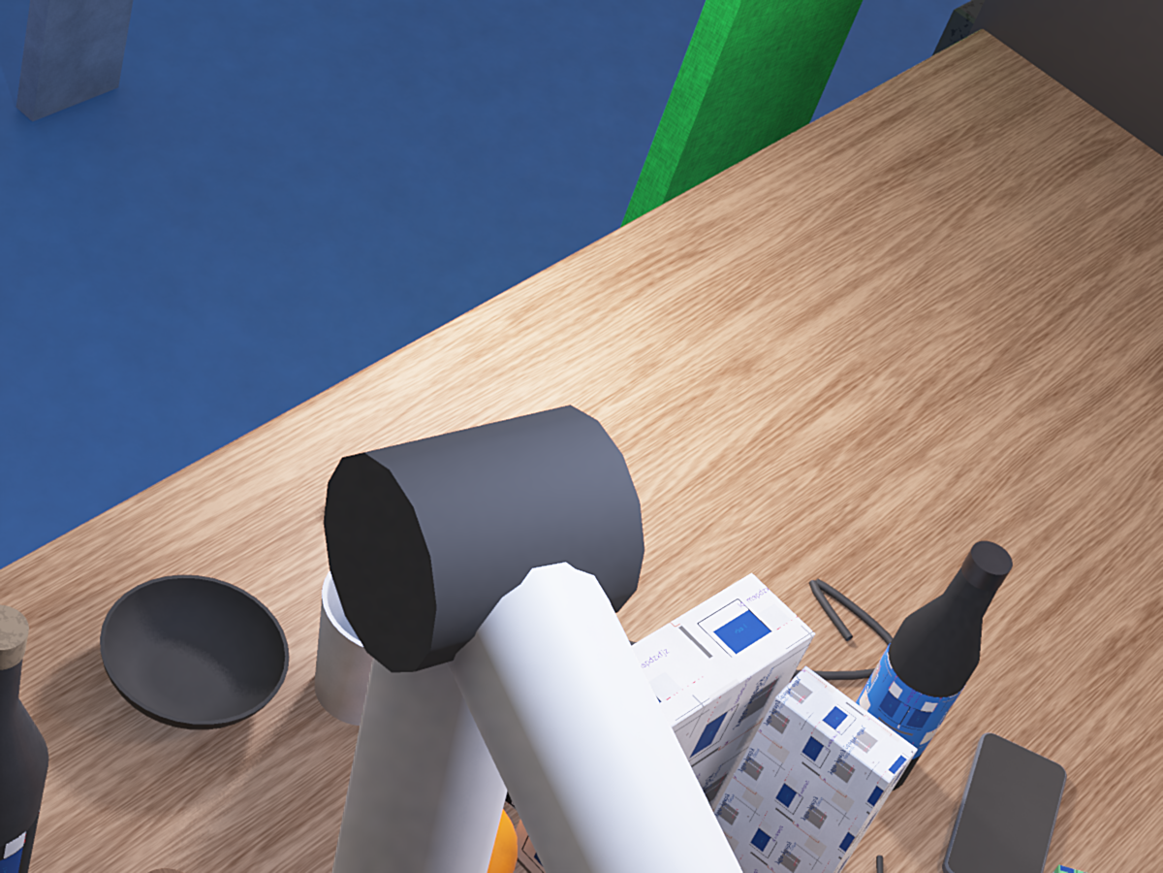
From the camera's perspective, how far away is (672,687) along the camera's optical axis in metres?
1.447

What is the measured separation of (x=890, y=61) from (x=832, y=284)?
6.758 feet

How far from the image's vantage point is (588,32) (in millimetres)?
3872

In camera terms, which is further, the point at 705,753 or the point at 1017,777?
the point at 1017,777

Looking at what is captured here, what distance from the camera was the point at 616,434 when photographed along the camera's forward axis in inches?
74.11

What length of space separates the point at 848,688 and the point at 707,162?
3.910 feet

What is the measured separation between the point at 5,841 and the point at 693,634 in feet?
1.472

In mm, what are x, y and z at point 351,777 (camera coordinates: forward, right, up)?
(1199, -119, -177)

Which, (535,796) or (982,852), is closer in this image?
(535,796)

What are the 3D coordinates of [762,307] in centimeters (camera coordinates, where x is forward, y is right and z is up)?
(204.7, 16.0, 11.5)

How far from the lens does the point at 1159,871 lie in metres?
1.716

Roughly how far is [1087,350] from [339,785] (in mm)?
904

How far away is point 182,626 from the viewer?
1616 mm

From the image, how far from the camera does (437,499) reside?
1037 millimetres

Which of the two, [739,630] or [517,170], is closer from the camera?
[739,630]

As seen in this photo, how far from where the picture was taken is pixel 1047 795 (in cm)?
172.6

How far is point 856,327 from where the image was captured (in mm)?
2064

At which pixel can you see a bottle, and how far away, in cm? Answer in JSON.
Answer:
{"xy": [935, 653], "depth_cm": 159.3}
